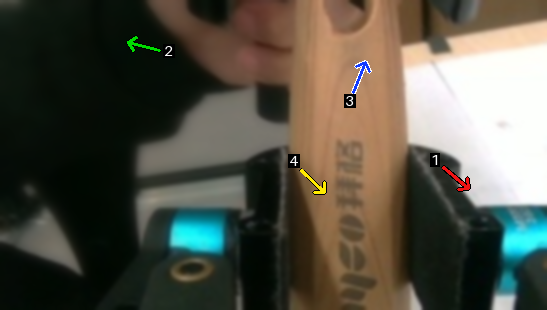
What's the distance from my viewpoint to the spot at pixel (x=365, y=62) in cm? 8.6
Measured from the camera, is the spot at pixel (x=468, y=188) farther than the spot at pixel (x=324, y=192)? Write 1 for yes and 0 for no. 1
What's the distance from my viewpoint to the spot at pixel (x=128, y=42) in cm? 28.0
